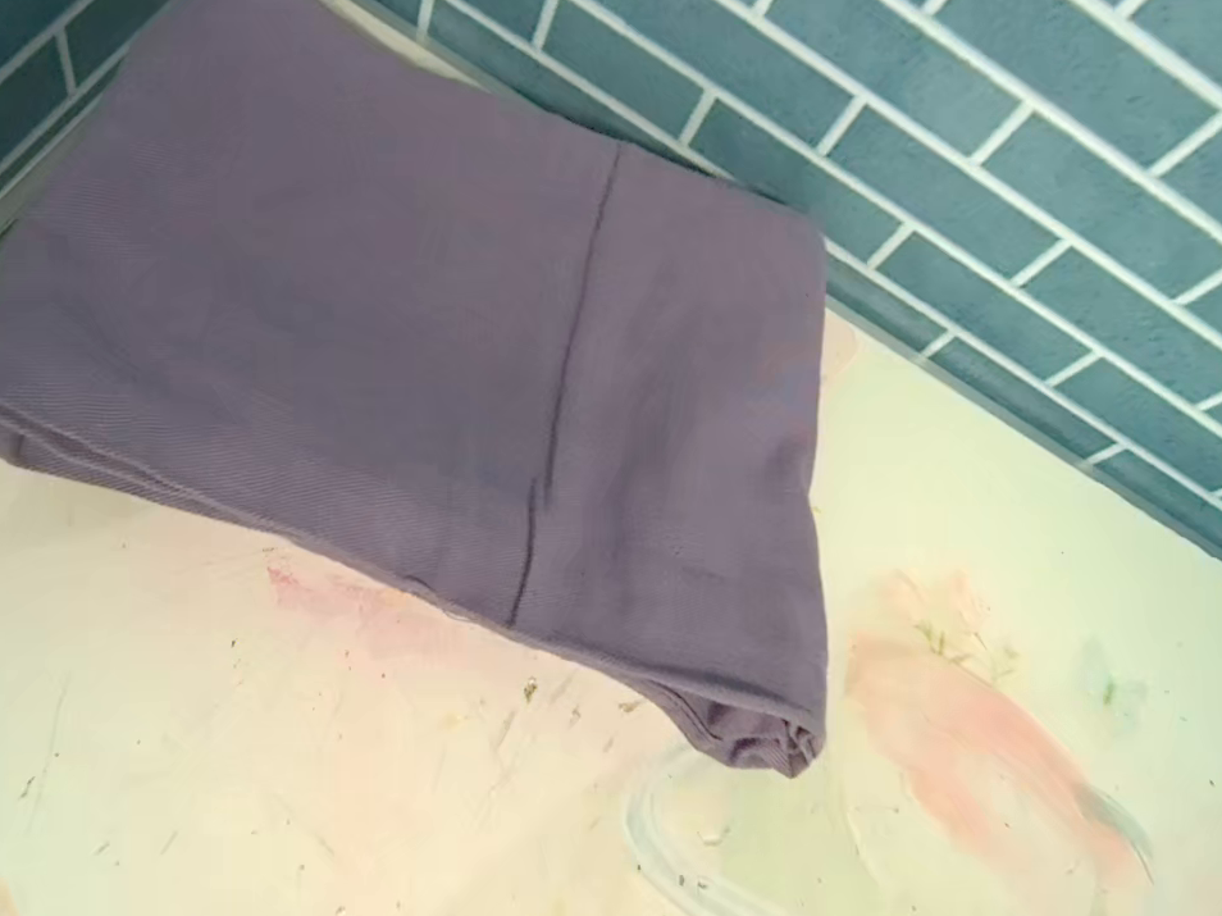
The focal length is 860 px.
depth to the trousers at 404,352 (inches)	13.9
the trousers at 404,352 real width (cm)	32.8
